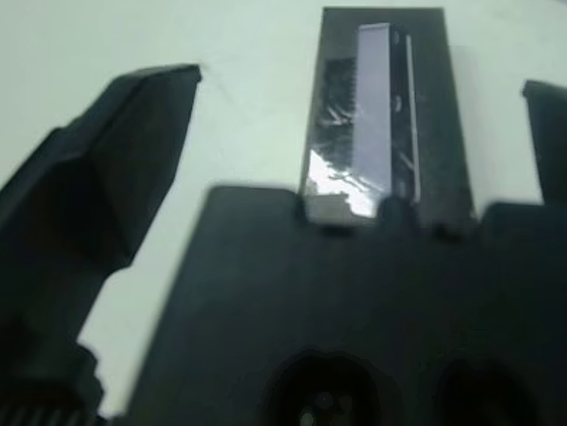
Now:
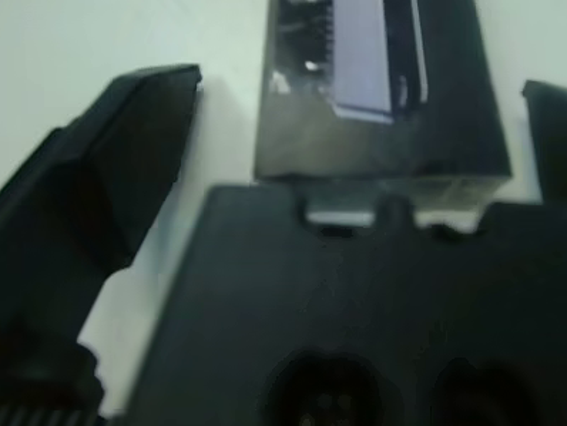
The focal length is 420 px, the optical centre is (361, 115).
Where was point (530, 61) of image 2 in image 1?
[519, 163]
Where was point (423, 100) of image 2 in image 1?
[416, 201]
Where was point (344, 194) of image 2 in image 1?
hidden
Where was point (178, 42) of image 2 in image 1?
[241, 149]
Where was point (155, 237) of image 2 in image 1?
hidden
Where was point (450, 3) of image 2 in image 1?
[442, 124]
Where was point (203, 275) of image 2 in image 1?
on the gripper
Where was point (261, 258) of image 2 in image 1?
on the gripper
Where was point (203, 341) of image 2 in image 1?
on the gripper
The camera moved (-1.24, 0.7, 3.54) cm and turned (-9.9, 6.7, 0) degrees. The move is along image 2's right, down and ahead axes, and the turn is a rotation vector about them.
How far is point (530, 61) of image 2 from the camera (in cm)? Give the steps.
In image 1: (519, 163)
Lens distortion: small
With the camera's turn undone = (519, 163) rotated by (9.9, -6.7, 0) degrees = (464, 90)
Shift in x = 464 - 530 = -66 px
Pixels from centre = 464 - 361 = 103 px
Depth = (focal length * move right - pixels from centre * move ahead) / shift = (420 * (-1.24) - 103 * 3.54) / (-66) = (-520.8 - 364.62) / (-66) = -885.42 / (-66) = 13.4 cm
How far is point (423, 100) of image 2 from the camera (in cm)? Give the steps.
In image 1: (416, 201)
Lens distortion: small
With the camera's turn undone = (416, 201) rotated by (9.9, -6.7, 0) degrees = (366, 127)
Shift in x = 366 - 423 = -57 px
Pixels from centre = 366 - 361 = 5 px
Depth = (focal length * move right - pixels from centre * move ahead) / shift = (420 * (-1.24) - 5 * 3.54) / (-57) = (-520.8 - 17.7) / (-57) = -538.5 / (-57) = 9.4 cm
